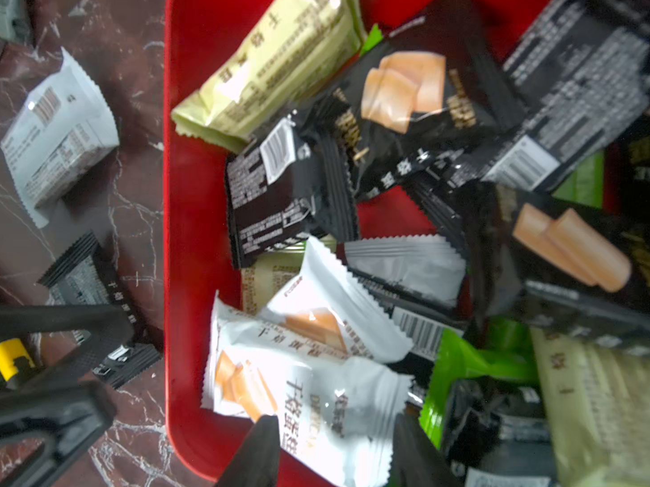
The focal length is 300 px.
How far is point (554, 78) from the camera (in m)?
0.096
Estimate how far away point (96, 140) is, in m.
0.173
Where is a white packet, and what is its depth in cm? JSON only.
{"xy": [60, 136], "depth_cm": 17.6}
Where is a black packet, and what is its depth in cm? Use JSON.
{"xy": [81, 280], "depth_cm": 18.8}
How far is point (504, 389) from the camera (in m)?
0.096
